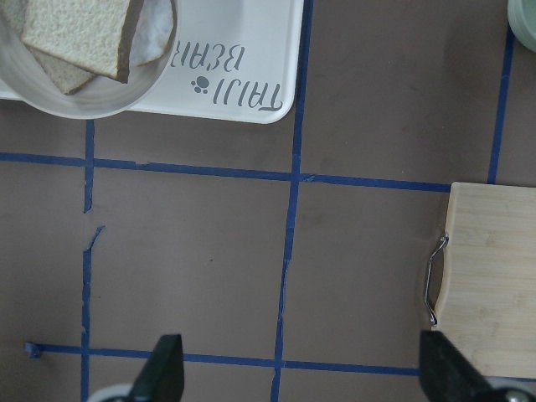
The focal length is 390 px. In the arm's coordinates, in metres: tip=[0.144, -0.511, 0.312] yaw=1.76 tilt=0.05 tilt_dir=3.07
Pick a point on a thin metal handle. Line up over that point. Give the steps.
Thin metal handle: pixel (444, 240)
Where the gripper would land: (277, 232)
Error right in the picture ≈ 0.200 m
Error up in the picture ≈ -0.014 m
Picture right, in the arm's axes = (cos(yaw), sin(yaw)) = (cos(1.76), sin(1.76)) = (-0.188, 0.982)
Picture up, in the arm's axes = (-sin(yaw), cos(yaw)) = (-0.982, -0.188)
Move = error right * picture right + error up * picture up = 0.200 * (-0.188, 0.982) + (-0.014) * (-0.982, -0.188) = (-0.024, 0.199) m
Target = tip + move = (0.144, -0.511) + (-0.024, 0.199) = (0.120, -0.312) m
Distance to move = sqrt((-0.024)^2 + 0.199^2) = 0.200 m
Lined up before moving (within 0.02 m)? 0.200 >= 0.02, so no
